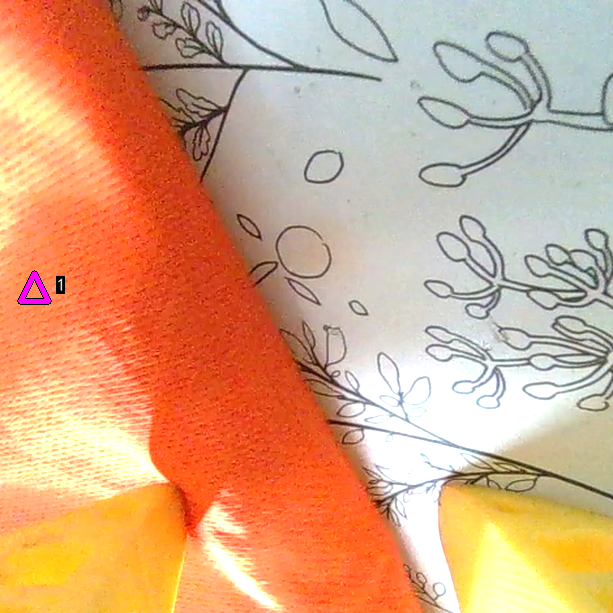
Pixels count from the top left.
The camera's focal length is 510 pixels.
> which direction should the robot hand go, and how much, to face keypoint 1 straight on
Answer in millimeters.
47 millimetres left, 40 millimetres up
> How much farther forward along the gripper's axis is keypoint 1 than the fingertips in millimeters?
9 millimetres
